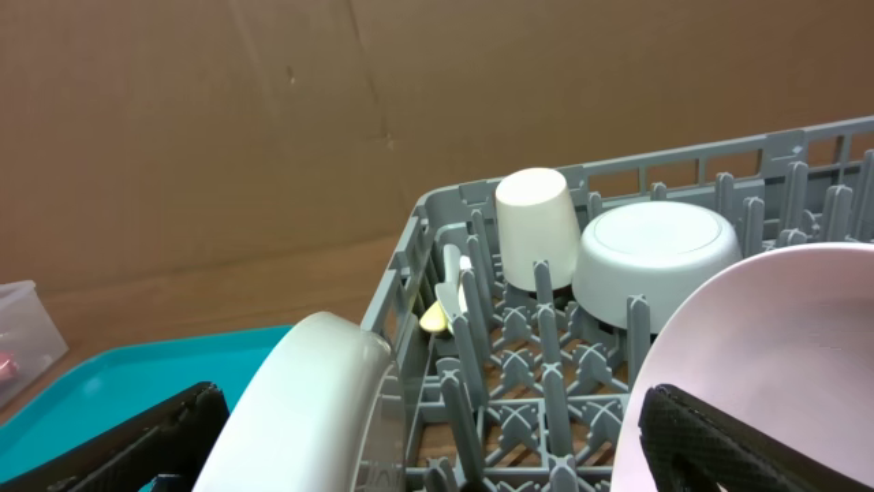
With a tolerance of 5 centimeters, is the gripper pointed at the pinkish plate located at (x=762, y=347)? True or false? false
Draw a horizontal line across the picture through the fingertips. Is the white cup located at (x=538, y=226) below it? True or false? false
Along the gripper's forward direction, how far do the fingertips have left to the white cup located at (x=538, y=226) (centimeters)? 24.3 centimeters
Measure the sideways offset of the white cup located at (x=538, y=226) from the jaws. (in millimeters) right by 79 millimeters
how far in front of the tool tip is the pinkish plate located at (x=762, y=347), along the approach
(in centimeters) 4.6 centimeters
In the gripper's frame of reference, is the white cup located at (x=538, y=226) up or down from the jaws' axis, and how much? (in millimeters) down by 57 millimeters
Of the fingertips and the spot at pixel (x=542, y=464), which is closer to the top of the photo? the fingertips
